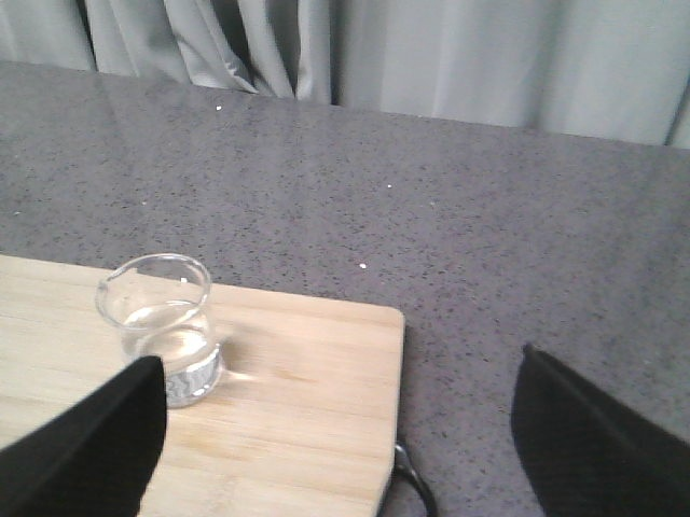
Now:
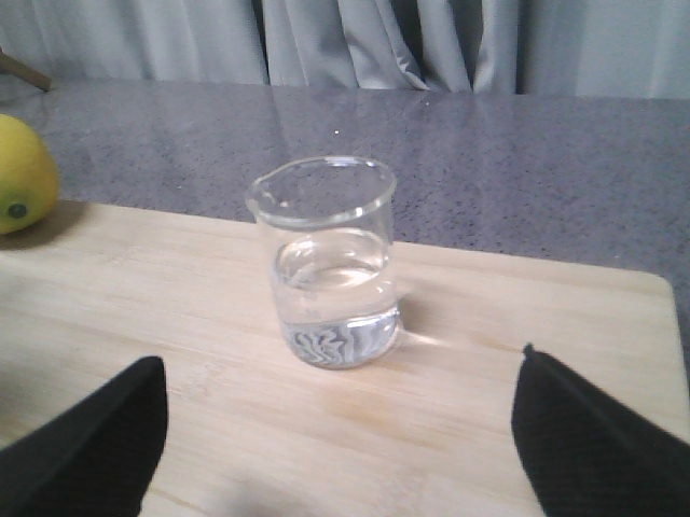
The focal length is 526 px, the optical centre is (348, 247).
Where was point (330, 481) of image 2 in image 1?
[174, 493]
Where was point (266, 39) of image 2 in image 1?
[90, 26]
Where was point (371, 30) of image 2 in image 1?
[199, 35]
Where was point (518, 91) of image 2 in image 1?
[333, 101]
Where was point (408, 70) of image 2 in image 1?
[236, 74]
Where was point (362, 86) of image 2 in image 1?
[194, 82]
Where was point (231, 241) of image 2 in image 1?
[79, 290]
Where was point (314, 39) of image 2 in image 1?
[142, 34]
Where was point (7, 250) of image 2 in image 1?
out of view
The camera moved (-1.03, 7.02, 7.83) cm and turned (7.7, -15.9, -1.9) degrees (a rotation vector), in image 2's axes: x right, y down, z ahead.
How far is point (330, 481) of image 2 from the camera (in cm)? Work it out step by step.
Same point in image 1: (174, 493)
Lens distortion: small
With the camera's turn undone = (174, 493) rotated by (-7.7, 15.9, 1.9) degrees = (310, 565)
Parallax in y = 565 - 481 = 84 px
Pixels from centre = 565 - 247 = 318 px
Depth = (focal length * move down - pixels from centre * move ahead) / parallax = (526 * 7.02 - 318 * 7.83) / 84 = (3692.52 - 2489.94) / 84 = 1202.58 / 84 = 14.3 cm
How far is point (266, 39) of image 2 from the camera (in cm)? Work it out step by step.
Same point in image 1: (90, 26)
Lens distortion: small
With the camera's turn undone = (90, 26) rotated by (-7.7, 15.9, 1.9) degrees = (265, 115)
Parallax in y = 115 - 39 = 76 px
Pixels from centre = 115 - 247 = -132 px
Depth = (focal length * move down - pixels from centre * move ahead) / parallax = (526 * 7.02 - (-132) * 7.83) / 76 = (3692.52 - (-1033.56)) / 76 = 4726.08 / 76 = 62.2 cm
